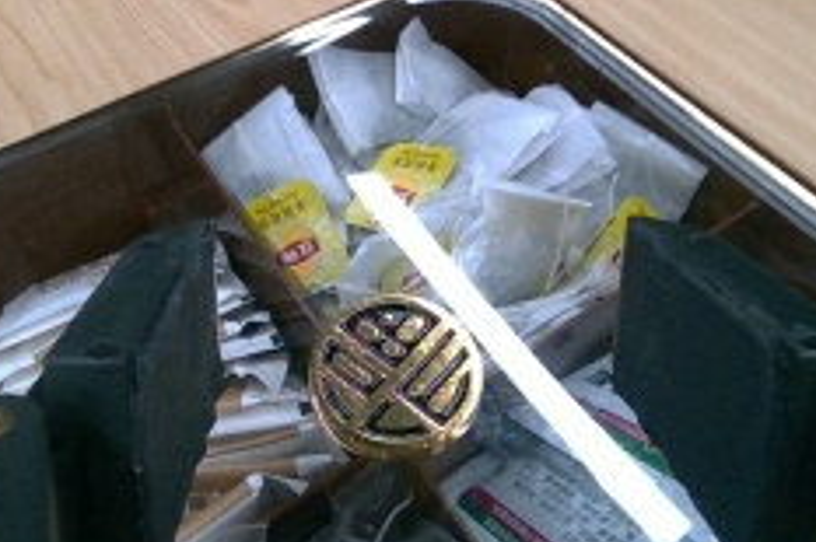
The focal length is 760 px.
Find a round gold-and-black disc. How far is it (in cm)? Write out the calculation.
Position in the image: (397, 358)
Opposite edges: (313, 375), (481, 375)
Apparent size = 481 - 313 = 168 px
Physical size ≈ 3.2 cm
Depth = focal length · physical size / apparent size = 760 · 3.2 / 168 = 14.5 cm
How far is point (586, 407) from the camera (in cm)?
18.9
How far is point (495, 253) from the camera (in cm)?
20.6
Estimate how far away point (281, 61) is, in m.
0.242
